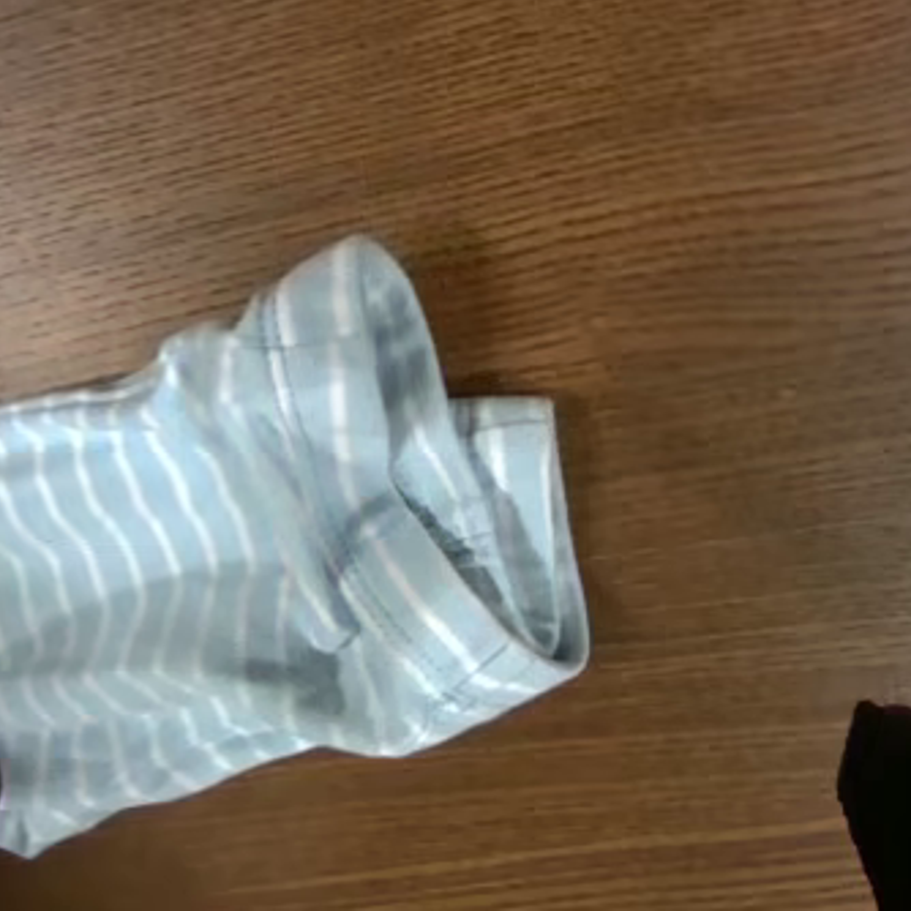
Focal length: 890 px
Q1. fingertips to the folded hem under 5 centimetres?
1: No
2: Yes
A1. 1

